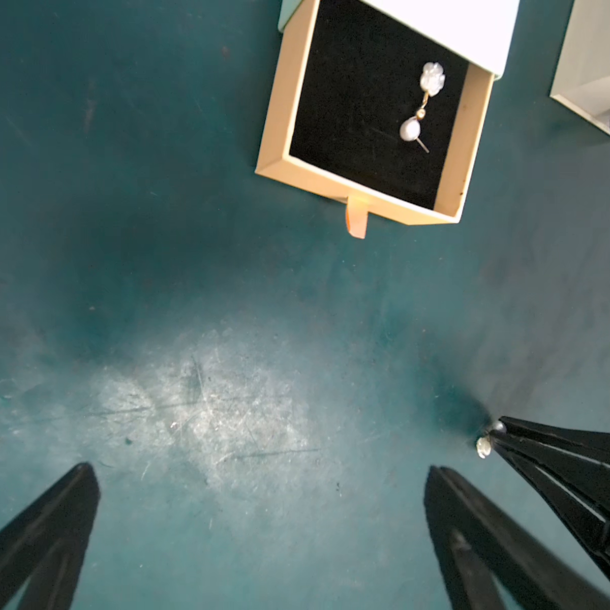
Q: lateral offset of the earring seen at (431, 79) from the end effector's fingertips. Measure in cm.

right by 7.1

Given the gripper's current pointing direction, how far ahead of the fingertips is the earring seen at (431, 79)? Measure in cm. Leave out the unit.

10.7

quick one: wrist camera frame, up or down for the fingers to point at the earring seen at (431, 79)

up

